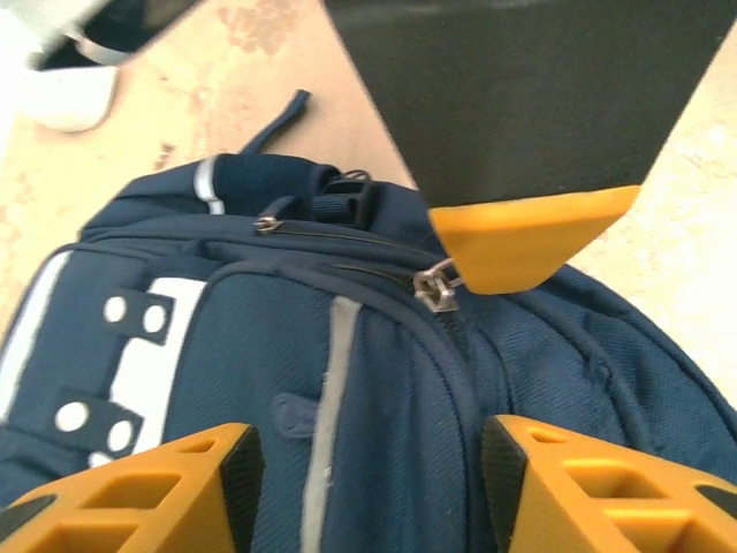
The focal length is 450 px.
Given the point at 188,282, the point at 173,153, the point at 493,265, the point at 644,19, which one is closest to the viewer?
the point at 644,19

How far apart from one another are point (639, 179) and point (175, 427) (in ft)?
0.596

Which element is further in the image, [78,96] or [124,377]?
[78,96]

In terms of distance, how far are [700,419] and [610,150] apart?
0.315 ft

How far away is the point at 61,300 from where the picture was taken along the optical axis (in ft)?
0.893

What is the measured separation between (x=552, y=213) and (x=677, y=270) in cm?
18.9

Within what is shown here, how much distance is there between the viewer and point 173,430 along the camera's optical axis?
0.183 m

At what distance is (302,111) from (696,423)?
1.059ft

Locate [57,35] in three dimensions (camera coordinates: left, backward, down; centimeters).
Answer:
(6.1, -8.8, -4.7)

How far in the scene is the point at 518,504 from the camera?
72mm

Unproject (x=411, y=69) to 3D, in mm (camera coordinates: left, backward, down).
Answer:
(-7, -62, -28)

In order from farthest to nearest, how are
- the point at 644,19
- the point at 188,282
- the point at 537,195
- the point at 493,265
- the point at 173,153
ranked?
the point at 173,153
the point at 188,282
the point at 493,265
the point at 537,195
the point at 644,19

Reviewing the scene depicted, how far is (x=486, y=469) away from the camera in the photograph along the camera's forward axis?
9.0 cm

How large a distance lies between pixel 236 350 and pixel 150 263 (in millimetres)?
97

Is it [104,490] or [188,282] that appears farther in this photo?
[188,282]

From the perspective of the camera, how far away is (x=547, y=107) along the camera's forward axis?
66 mm

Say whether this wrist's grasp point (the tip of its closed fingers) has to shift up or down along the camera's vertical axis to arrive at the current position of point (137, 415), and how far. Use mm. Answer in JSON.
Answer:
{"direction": "down", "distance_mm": 35}

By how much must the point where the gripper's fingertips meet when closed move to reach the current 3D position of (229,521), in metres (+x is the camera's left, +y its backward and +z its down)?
(0.023, 0.019, 0.007)

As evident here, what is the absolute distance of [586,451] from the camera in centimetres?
7.2

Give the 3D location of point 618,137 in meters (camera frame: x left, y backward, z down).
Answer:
(-0.040, -0.069, -0.021)

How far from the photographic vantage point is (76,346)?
0.253 metres

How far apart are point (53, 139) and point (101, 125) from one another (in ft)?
0.261

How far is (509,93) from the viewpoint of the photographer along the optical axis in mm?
64

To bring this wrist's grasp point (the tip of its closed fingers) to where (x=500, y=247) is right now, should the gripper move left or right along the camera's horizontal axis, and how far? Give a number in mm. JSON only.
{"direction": "right", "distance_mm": 26}

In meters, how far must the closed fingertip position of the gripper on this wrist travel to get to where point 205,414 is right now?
0.105

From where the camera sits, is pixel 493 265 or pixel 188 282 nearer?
pixel 493 265

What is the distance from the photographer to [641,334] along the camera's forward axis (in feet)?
0.449
